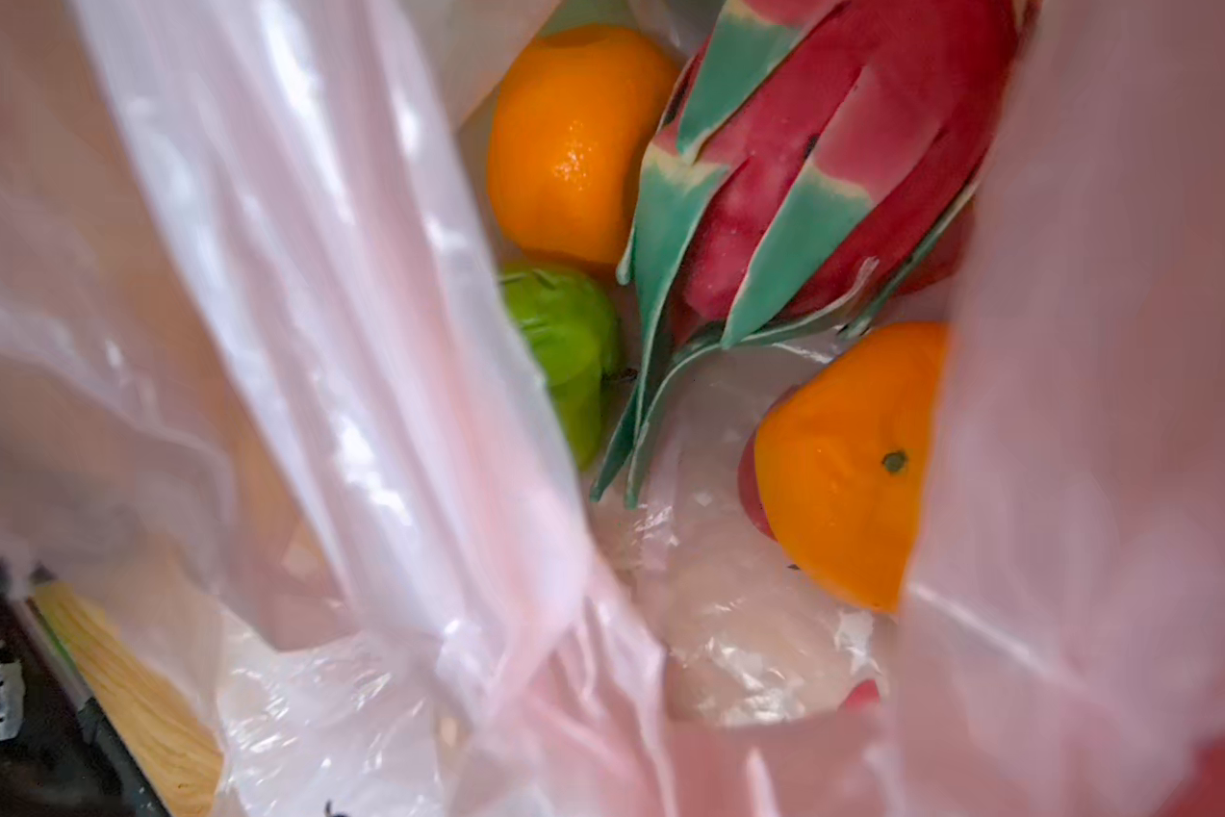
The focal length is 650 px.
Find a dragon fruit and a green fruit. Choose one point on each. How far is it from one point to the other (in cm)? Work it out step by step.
Dragon fruit: pixel (820, 143), depth ≈ 15.2 cm
Green fruit: pixel (557, 304), depth ≈ 18.9 cm
Gap across the image ≈ 6.7 cm
Depth gap = 18.9 - 15.2 = 3.7 cm
Straight-line distance = √(gap across the image² + depth gap²) = √(6.7² + 3.7²) = 7.7 cm
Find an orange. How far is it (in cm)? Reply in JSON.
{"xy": [846, 440], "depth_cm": 16.6}
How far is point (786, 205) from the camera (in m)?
0.158
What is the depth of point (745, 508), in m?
0.218
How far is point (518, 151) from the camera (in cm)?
19.9
